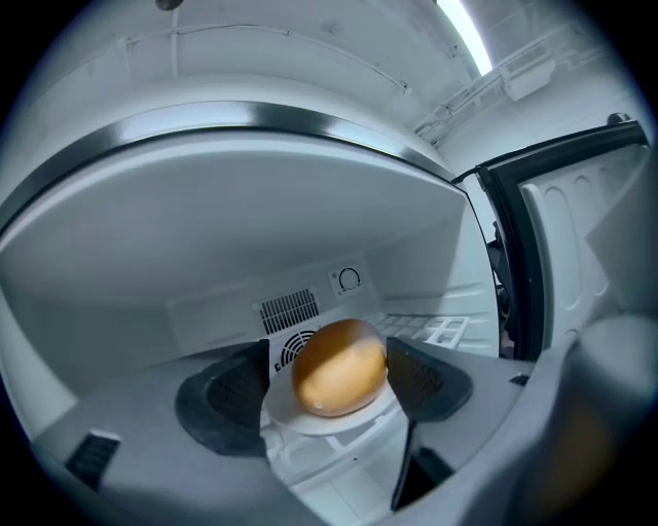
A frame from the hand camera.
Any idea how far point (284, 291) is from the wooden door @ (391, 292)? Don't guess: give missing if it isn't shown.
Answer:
missing
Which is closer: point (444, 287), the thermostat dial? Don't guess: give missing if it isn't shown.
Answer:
Point (444, 287)
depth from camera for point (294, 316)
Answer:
Approximately 23.4 centimetres
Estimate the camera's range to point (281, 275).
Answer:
Approximately 23.4 centimetres
